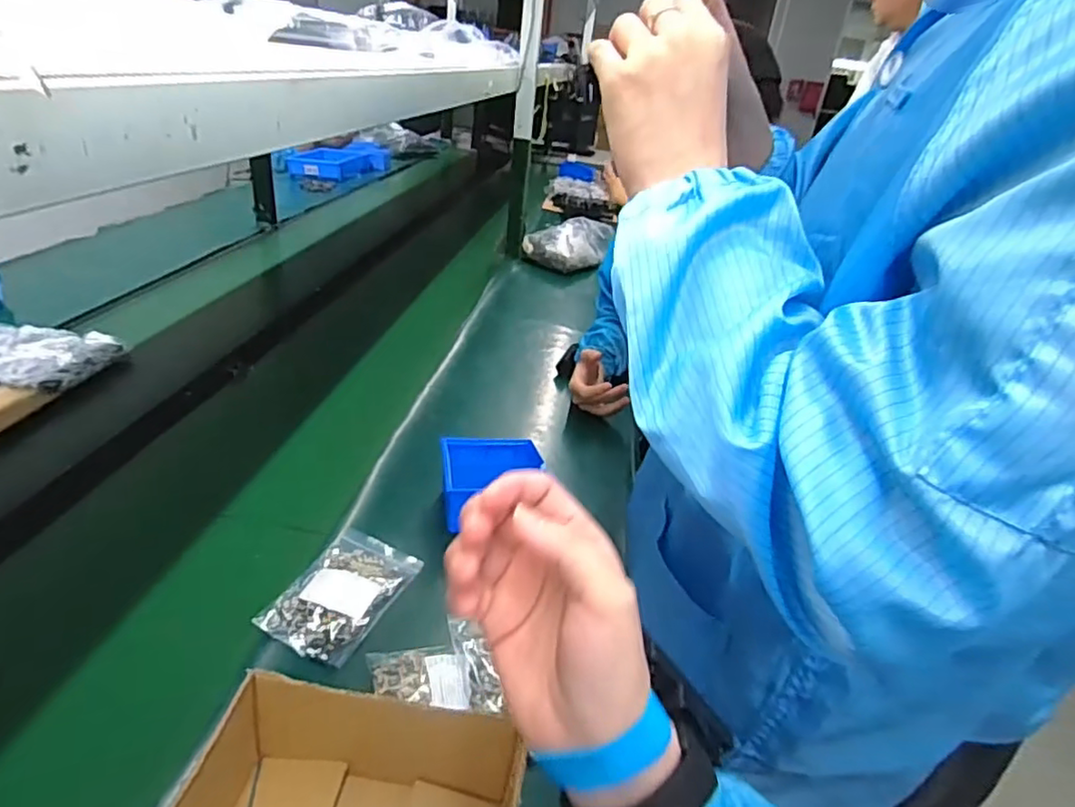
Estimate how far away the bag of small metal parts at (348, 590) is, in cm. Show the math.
Edges: (382, 541), (293, 651)
True span ≈ 14.3 cm
Span in the image = √((382 - 293)² + (651 - 541)²) = 141 px
Focal length ≈ 620 px
Distance from the camera = focal length · true span / span in the image = 620 · 14.3 / 141 = 62.9 cm
